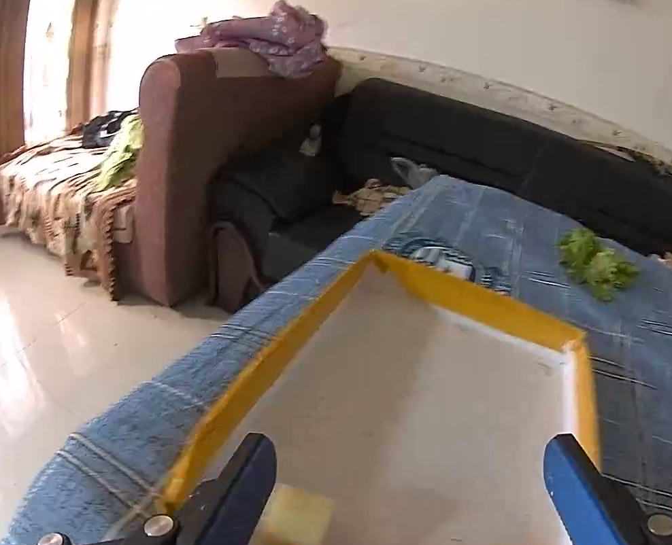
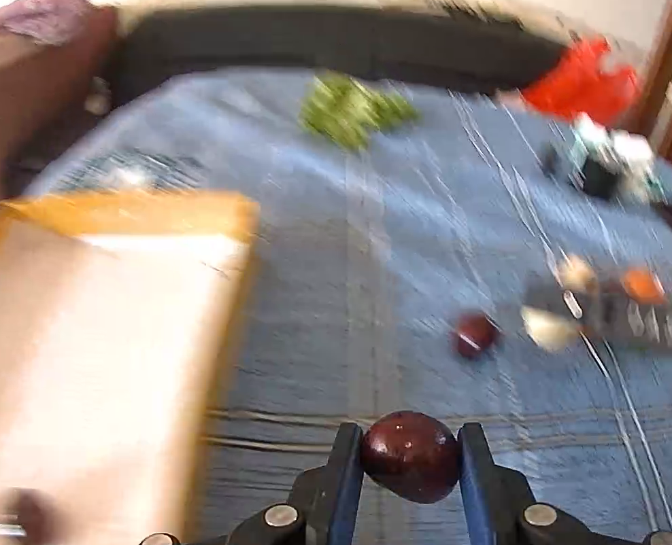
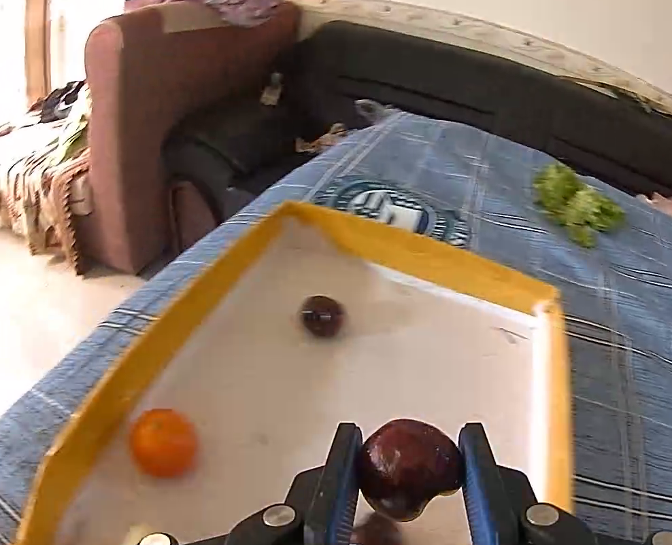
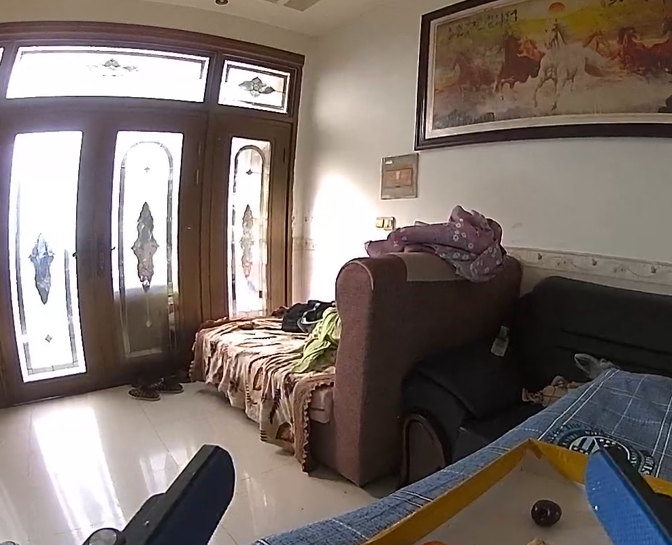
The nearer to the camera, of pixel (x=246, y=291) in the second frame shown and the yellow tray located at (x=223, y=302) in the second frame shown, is the yellow tray located at (x=223, y=302) in the second frame shown.
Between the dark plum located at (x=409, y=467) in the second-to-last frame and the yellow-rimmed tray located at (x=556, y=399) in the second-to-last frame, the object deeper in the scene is the yellow-rimmed tray.
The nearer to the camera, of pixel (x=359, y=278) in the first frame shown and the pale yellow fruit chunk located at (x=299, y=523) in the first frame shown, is the pale yellow fruit chunk located at (x=299, y=523) in the first frame shown.
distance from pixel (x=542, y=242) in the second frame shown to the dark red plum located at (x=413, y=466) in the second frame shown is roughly 28.3 centimetres
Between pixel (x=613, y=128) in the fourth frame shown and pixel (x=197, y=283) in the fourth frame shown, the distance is 284.7 centimetres.
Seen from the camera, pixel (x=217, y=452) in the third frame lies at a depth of 19.8 centimetres.
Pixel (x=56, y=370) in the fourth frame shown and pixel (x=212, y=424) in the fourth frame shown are 131.4 centimetres apart.
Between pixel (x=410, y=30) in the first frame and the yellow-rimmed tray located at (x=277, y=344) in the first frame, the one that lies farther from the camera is pixel (x=410, y=30) in the first frame.
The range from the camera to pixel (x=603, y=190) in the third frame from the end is 39.1 centimetres.
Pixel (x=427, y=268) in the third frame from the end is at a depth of 28.8 centimetres.
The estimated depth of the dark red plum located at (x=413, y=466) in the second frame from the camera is 10.2 centimetres.
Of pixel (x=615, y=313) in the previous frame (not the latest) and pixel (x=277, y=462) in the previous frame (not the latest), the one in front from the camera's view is pixel (x=277, y=462) in the previous frame (not the latest).
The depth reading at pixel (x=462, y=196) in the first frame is 69.3 centimetres.
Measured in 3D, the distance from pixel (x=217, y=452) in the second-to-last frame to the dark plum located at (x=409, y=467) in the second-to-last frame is 13.9 centimetres.
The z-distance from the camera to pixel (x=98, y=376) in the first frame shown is 121.6 centimetres.
